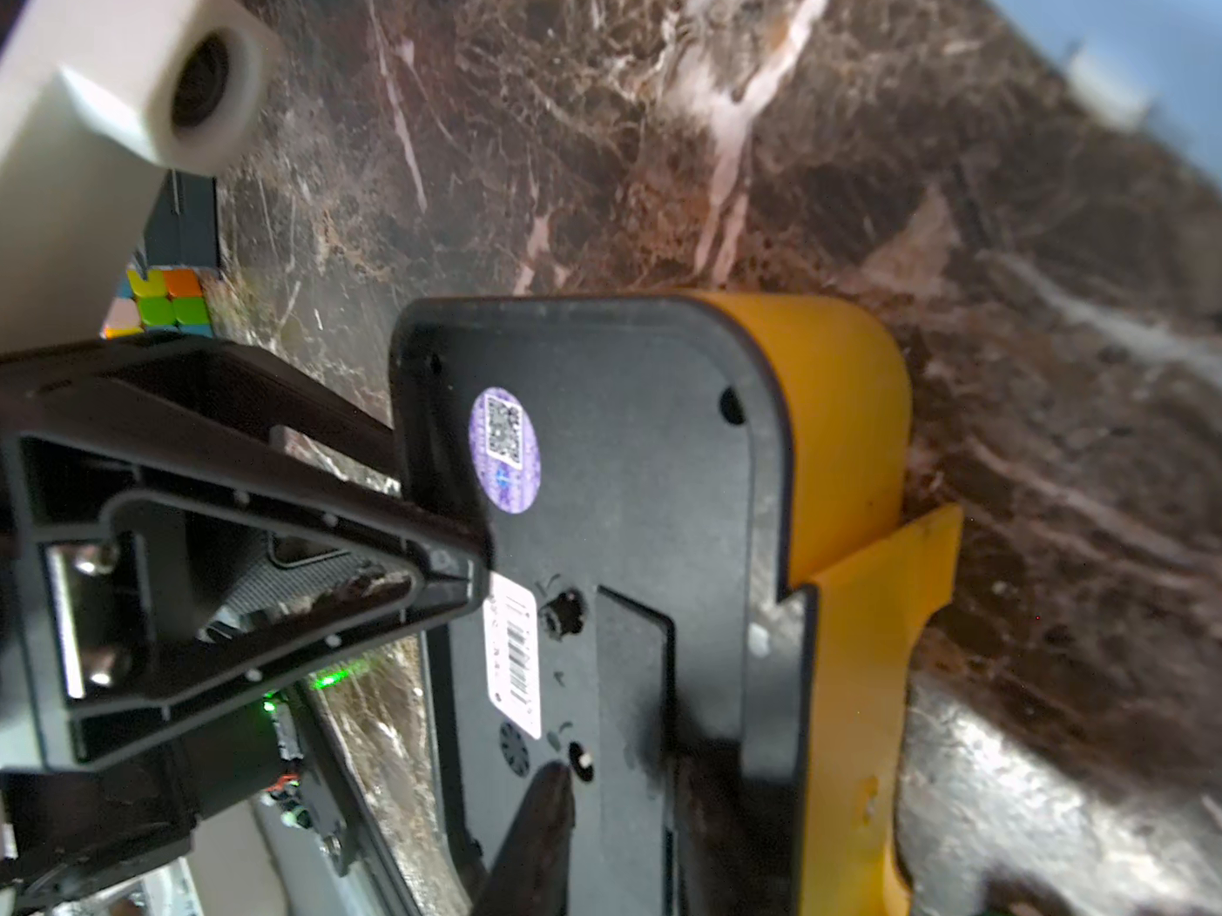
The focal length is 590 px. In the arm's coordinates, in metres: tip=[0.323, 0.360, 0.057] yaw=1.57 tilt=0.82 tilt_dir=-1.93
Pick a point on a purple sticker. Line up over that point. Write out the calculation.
Purple sticker: at (498, 428)
Where the gripper would land: (644, 767)
Offset right in the image ≈ -0.037 m
Offset up in the image ≈ 0.050 m
Image right, in the arm's axes = (cos(yaw), sin(yaw)) = (cos(1.57), sin(1.57)) = (0.001, 1.000)
Image up, in the arm's axes = (-sin(yaw), cos(yaw)) = (-1.000, 0.001)
Move = offset right × image right + offset up × image up = -0.037 × (0.001, 1.000) + 0.050 × (-1.000, 0.001) = (-0.050, -0.037) m
New position = tip + move = (0.323, 0.360) + (-0.050, -0.037) = (0.273, 0.323) m
Distance to move = √((-0.050)² + (-0.037)²) = 0.062 m
Lined up already (within 0.02 m)? 0.062 ≥ 0.02, so no
